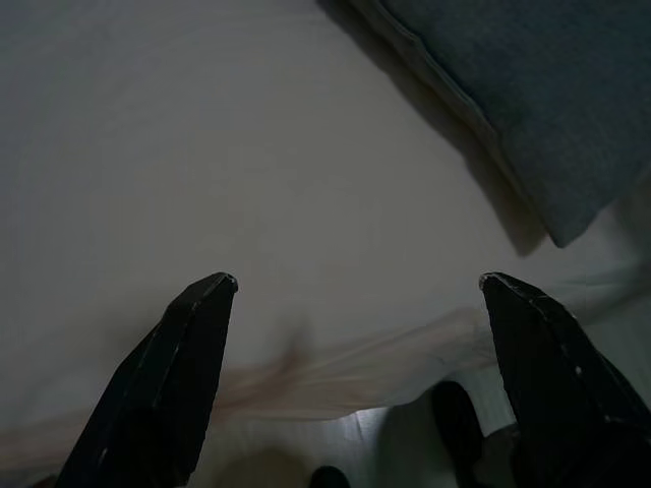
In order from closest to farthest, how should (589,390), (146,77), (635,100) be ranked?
(589,390), (635,100), (146,77)

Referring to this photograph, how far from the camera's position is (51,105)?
328 mm

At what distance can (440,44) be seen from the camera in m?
0.29

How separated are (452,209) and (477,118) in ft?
0.22

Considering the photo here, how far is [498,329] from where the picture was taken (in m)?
0.10

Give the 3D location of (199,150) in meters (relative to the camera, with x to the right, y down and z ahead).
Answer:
(-0.098, -0.070, 0.315)

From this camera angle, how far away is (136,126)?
12.67 inches

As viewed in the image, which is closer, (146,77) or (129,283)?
(129,283)

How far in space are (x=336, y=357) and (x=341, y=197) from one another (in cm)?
11.3

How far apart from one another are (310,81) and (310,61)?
23 millimetres

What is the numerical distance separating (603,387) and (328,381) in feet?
0.80

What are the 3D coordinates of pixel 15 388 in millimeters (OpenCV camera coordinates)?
(-187, 87, 245)

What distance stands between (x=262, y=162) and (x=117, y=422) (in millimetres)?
265

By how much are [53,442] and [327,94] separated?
308mm

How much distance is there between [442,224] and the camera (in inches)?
11.81

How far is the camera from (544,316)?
8.1cm

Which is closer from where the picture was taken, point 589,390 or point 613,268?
point 589,390

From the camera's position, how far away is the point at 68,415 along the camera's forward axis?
245 mm

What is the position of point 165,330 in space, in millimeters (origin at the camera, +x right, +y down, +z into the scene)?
(-31, 17, 79)

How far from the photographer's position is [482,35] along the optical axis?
0.895 feet

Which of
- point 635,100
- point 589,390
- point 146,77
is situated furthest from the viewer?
point 146,77

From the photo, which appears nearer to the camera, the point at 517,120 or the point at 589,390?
the point at 589,390

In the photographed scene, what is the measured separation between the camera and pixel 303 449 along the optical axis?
0.72 metres
